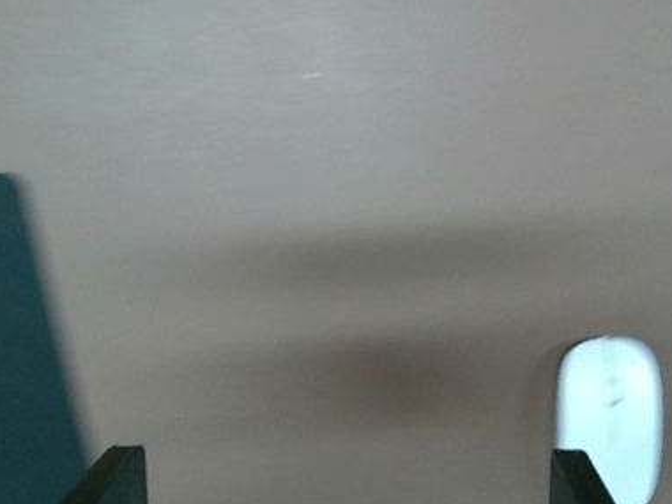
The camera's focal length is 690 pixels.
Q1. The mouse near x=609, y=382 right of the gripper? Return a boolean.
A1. true

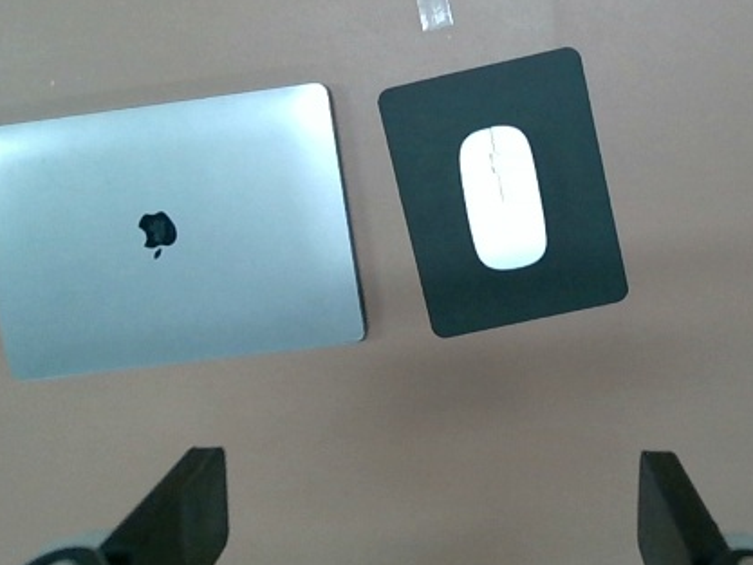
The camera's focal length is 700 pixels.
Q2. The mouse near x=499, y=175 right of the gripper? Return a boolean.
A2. true

